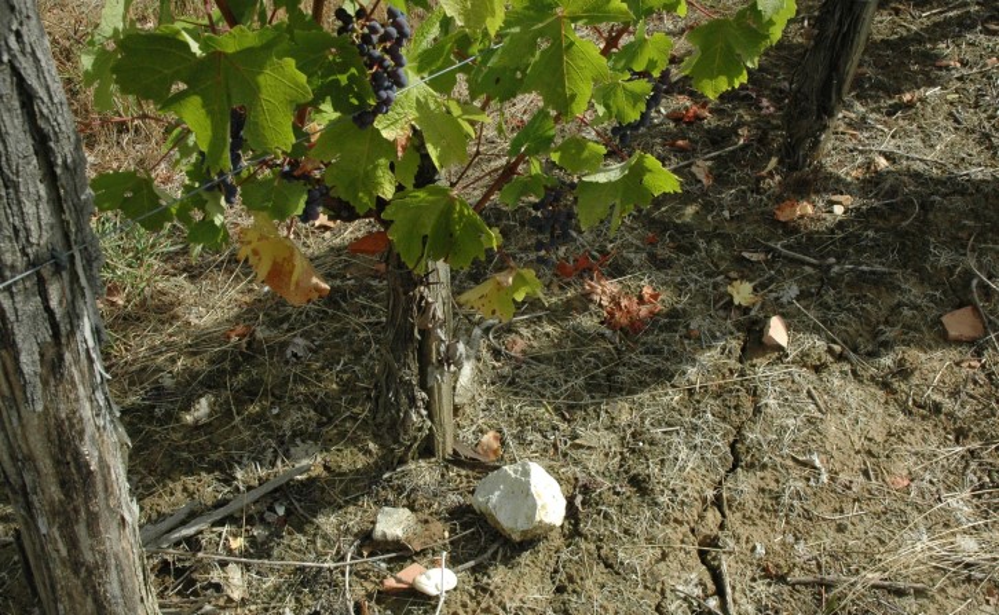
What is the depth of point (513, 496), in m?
2.832
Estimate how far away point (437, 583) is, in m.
2.750
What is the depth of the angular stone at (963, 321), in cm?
355.3
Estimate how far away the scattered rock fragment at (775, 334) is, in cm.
348.5
